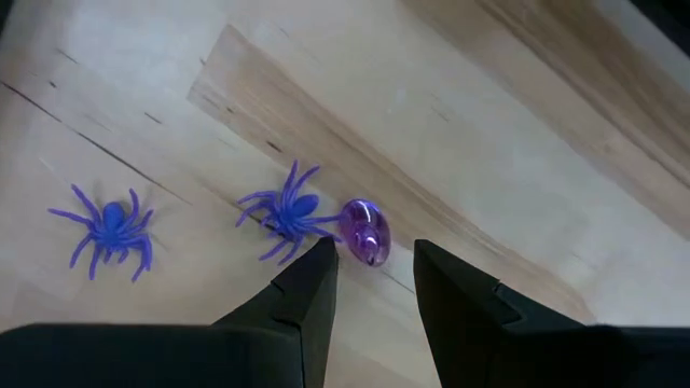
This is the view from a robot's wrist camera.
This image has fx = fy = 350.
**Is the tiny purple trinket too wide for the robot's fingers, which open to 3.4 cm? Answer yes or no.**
No

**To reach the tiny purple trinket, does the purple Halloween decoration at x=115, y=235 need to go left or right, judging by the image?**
right

